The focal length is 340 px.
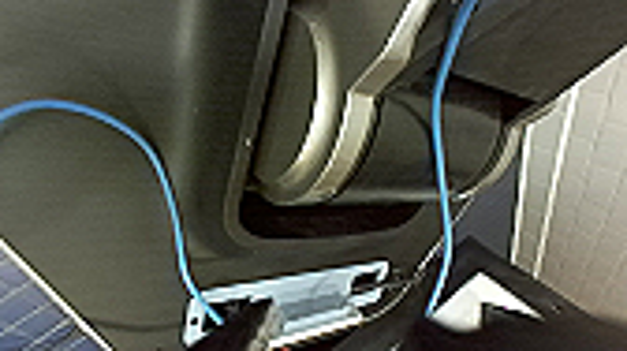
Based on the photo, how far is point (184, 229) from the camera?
0.755 feet

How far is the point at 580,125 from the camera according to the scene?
981 millimetres

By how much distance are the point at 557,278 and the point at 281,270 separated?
1547 mm

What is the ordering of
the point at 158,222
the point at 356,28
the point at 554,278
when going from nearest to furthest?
the point at 356,28, the point at 158,222, the point at 554,278

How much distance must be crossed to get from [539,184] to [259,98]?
1.343m

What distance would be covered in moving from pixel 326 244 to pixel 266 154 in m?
0.112

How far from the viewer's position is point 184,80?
19.9cm

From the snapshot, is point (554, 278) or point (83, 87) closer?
point (83, 87)

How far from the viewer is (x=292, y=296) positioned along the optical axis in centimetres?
31.4

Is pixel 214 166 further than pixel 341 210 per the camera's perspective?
No

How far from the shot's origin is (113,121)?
0.573ft

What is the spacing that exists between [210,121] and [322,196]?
0.277 ft

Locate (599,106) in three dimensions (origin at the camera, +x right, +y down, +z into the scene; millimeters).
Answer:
(800, -216, 916)

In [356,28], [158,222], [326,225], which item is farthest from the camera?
[326,225]

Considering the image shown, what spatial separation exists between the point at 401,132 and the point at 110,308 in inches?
8.63

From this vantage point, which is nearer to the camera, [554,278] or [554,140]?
[554,140]

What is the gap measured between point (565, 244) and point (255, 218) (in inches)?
56.49

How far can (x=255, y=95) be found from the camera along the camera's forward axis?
7.47 inches

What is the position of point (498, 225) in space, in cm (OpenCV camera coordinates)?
(78.8, 17.2, 139.0)

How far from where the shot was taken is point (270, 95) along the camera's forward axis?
199 mm

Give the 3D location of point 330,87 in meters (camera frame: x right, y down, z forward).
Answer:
(0.010, -0.047, 0.161)

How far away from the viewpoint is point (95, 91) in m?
0.179

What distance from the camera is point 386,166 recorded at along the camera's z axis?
0.186 metres
